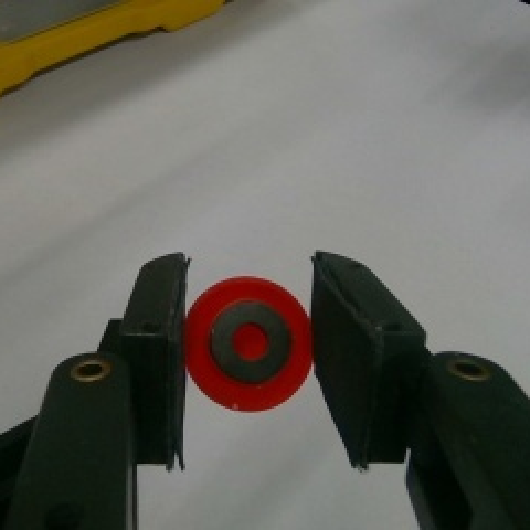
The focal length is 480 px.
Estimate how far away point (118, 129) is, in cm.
27.8
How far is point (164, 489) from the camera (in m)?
0.17
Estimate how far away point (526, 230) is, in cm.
26.3
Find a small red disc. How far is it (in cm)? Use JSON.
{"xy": [250, 343], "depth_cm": 8.9}
